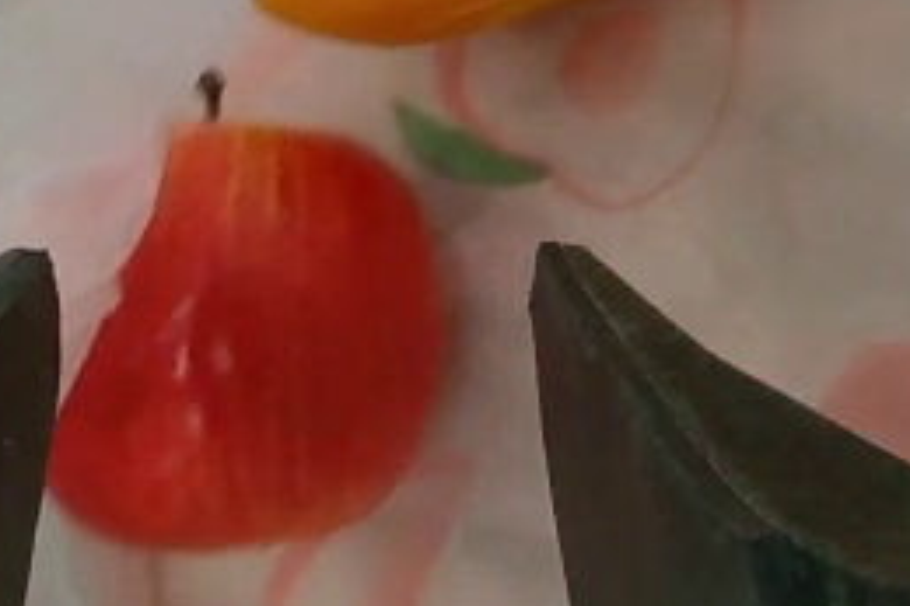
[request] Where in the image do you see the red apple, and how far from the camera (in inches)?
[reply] (253,334), 8.2 in
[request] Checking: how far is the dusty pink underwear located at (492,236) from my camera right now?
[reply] I can't find the dusty pink underwear in this picture.
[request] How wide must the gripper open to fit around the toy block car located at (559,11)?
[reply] I can't see the toy block car here.
